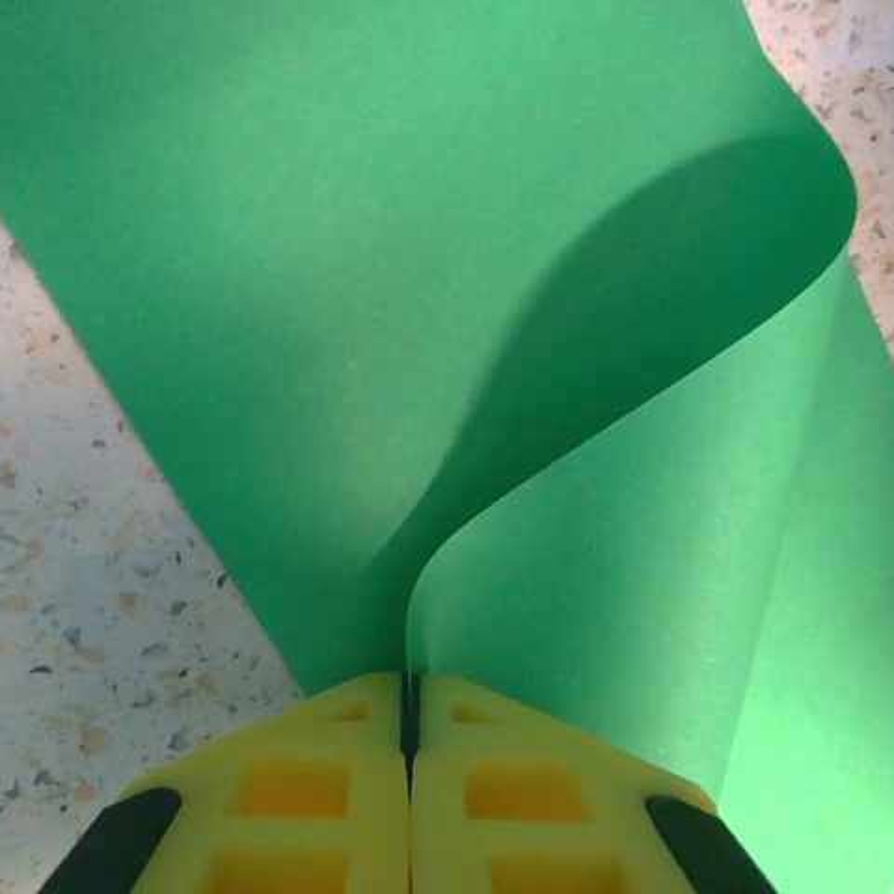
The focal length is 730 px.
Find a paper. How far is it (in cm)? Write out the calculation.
Position in the image: (466, 302)
Endpoints: (216, 549), (838, 157)
Size in pixels = √((838 - 216)² + (549 - 157)²) = 735 px
Actual size ≈ 9.8 cm
Distance = focal length · actual size / size in pixels = 730 · 9.8 / 735 = 9.7 cm
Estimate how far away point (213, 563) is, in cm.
9.0
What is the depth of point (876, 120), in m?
0.099
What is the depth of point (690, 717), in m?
0.103
